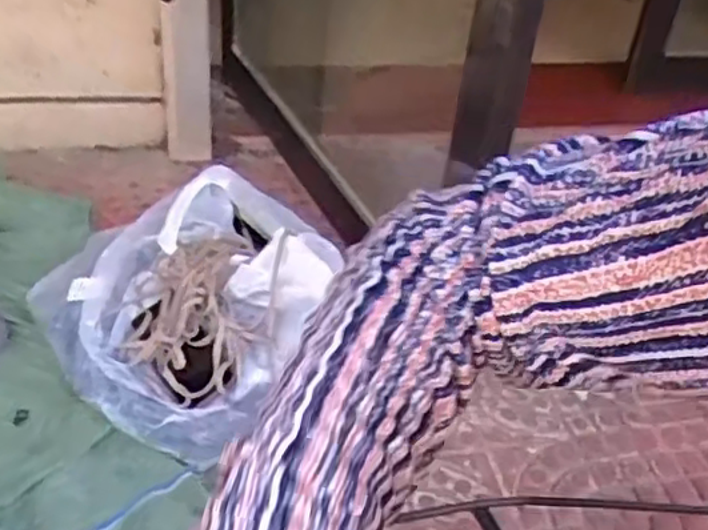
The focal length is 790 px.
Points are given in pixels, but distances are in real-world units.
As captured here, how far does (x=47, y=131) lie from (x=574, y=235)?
4.561 feet

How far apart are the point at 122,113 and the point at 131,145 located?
6.6 centimetres

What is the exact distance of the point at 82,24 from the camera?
4.655 feet

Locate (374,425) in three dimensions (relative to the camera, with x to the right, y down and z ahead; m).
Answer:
(0.007, 0.056, 0.277)

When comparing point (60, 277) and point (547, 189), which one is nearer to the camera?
point (547, 189)

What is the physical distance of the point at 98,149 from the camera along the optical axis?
153.0cm

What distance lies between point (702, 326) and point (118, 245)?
1.067 metres

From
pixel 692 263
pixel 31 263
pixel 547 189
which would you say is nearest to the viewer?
pixel 692 263

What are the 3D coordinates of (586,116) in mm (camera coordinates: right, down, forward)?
(551, -353, 1862)

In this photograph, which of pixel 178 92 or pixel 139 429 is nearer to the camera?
pixel 139 429

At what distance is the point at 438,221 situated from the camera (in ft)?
1.013

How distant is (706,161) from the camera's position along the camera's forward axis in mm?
240

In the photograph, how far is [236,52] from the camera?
1.706 metres

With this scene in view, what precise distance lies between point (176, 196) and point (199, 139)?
0.314 meters

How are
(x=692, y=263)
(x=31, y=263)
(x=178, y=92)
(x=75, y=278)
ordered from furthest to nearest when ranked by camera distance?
1. (x=178, y=92)
2. (x=31, y=263)
3. (x=75, y=278)
4. (x=692, y=263)

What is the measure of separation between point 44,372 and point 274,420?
3.112 ft

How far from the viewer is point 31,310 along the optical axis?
1.138 metres

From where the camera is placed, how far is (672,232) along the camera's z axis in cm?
24.0

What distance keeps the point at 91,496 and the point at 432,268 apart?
795 millimetres

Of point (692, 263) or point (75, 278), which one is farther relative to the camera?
point (75, 278)

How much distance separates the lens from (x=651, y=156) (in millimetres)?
259

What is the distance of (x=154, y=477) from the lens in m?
0.982

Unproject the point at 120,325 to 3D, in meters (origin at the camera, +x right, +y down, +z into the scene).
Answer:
(-0.314, 0.082, 1.081)
